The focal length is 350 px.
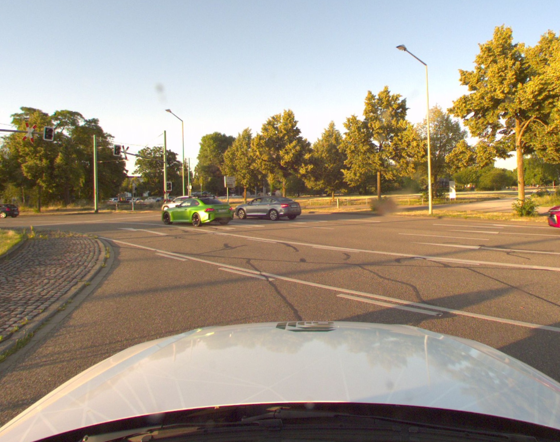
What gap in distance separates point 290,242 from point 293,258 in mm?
2615

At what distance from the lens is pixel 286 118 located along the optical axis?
107ft

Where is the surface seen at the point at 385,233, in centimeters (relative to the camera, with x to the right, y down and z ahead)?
(398, 44, 1310)

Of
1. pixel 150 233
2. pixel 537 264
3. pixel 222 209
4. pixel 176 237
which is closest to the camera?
pixel 537 264

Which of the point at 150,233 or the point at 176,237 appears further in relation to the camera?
the point at 150,233

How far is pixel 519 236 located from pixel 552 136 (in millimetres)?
8246

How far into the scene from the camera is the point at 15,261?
27.4 feet

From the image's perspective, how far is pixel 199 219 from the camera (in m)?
17.6

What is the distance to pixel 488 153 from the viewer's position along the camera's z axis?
1915 cm

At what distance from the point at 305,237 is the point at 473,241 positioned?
5.31 meters

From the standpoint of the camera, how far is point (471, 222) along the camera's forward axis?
56.3 feet

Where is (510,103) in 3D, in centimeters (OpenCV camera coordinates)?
(1166, -586, 1669)

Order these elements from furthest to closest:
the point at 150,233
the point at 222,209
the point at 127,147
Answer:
the point at 127,147 → the point at 222,209 → the point at 150,233

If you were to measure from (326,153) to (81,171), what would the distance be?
109ft

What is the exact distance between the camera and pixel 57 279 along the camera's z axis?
6533 mm

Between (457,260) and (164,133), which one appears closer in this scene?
(457,260)

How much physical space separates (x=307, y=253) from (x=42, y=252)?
697cm

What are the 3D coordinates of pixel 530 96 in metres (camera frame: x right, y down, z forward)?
(11.42, -5.59, 14.97)

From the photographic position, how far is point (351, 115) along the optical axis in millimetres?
24341

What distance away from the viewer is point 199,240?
12.2m

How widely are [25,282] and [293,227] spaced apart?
1112cm

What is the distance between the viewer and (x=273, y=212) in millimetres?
20902
